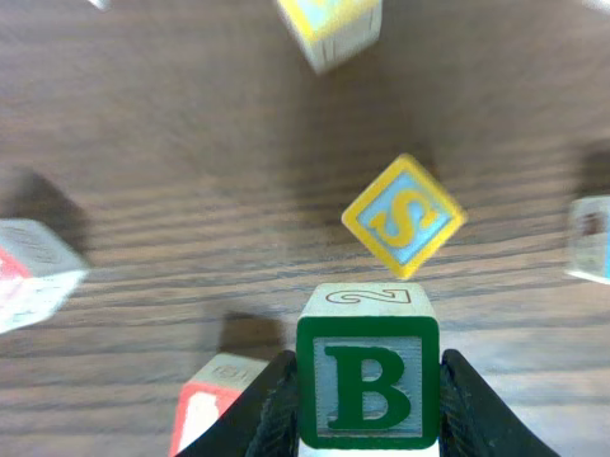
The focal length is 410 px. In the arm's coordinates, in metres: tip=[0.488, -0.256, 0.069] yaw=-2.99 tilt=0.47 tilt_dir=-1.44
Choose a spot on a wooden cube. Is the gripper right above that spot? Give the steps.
Wooden cube: pixel (367, 349)
Going straight down, the gripper lands at: (357, 374)
Gap right in the image ~ 0.002 m
Gap up in the image ~ 0.010 m
Image right, in the arm's axes = (cos(yaw), sin(yaw)) = (cos(-2.99), sin(-2.99)) = (-0.989, -0.151)
Image up, in the arm's axes = (-sin(yaw), cos(yaw)) = (0.151, -0.989)
Move = gap right * image right + gap up * image up = 0.002 * (-0.989, -0.151) + 0.010 * (0.151, -0.989) = (0.000, -0.010) m
Target = tip + move = (0.488, -0.256) + (0.000, -0.010) = (0.488, -0.266) m
Distance to move = sqrt(0.000**2 + (-0.010)**2) = 0.010 m
Lined up (within 0.02 m)? 0.010 < 0.02, so yes
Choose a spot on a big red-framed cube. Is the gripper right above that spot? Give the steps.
Big red-framed cube: pixel (215, 386)
Going straight down, the gripper lands at: (357, 374)
Gap right in the image ~ -0.046 m
Gap up in the image ~ -0.019 m
Image right, in the arm's axes = (cos(yaw), sin(yaw)) = (cos(-2.99), sin(-2.99)) = (-0.989, -0.151)
Image up, in the arm's axes = (-sin(yaw), cos(yaw)) = (0.151, -0.989)
Move = gap right * image right + gap up * image up = -0.046 * (-0.989, -0.151) + (-0.019) * (0.151, -0.989) = (0.043, 0.026) m
Target = tip + move = (0.488, -0.256) + (0.043, 0.026) = (0.531, -0.230) m
Distance to move = sqrt(0.043**2 + 0.026**2) = 0.050 m
Lined up (within 0.02 m)? 0.050 >= 0.02, so no
